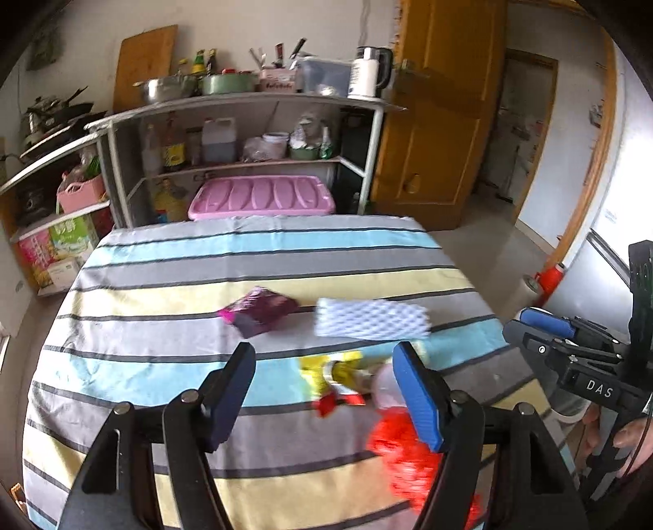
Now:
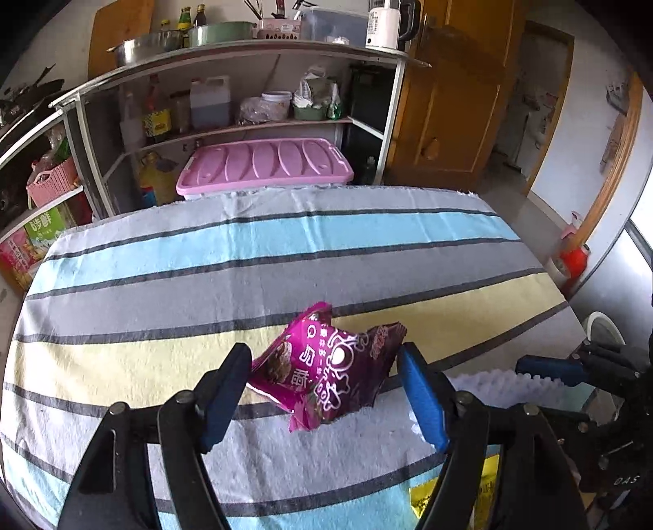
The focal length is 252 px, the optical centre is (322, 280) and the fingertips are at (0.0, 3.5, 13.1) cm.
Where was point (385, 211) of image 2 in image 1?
[325, 230]
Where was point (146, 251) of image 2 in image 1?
[178, 247]
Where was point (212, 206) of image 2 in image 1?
[219, 224]
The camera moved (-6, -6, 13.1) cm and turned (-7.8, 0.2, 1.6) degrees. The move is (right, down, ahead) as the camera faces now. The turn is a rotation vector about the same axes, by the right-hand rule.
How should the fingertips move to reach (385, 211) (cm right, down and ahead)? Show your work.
Same point in image 1: (325, 230)
Lens distortion: small
Corrected for the turn = (325, 230) rotated by (7.8, -0.2, -1.6) degrees = (322, 193)
Shift in x = 322 - 385 = -63 px
Pixels from centre = 322 - 322 = 0 px
Depth = (focal length * move right - pixels from centre * move ahead) / shift = (252 * (-6) - 0 * 13.1) / (-63) = (-1512 - 0) / (-63) = -1512 / (-63) = 24.0 cm
Right of the camera ≈ 6.3 cm
Down from the camera ≈ -6.9 cm
Offset = (right, down, depth) - fingertips = (6.3, -6.9, 24.0) - (0.0, 3.5, 13.1) = (6.3, -10.4, 10.9) cm
Between the fingers? no
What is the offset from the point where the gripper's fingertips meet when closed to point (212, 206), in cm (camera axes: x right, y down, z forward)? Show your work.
Same point in image 1: (219, 224)
Lens distortion: large, but it mostly cancels out here
Corrected for the turn = (219, 224) rotated by (7.8, -0.2, -1.6) degrees = (212, 190)
Shift in y = 190 - 206 = -16 px
Pixels from centre = 190 - 280 = -90 px
Depth = (focal length * move down - pixels from centre * move ahead) / shift = (252 * (-6) - (-90) * 13.1) / (-16) = (-1512 - (-1179)) / (-16) = -333 / (-16) = 20.8 cm
Right of the camera ≈ -10.1 cm
Down from the camera ≈ -6.8 cm
Offset = (right, down, depth) - fingertips = (-10.1, -6.8, 20.8) - (0.0, 3.5, 13.1) = (-10.1, -10.3, 7.7) cm
Between the fingers? no
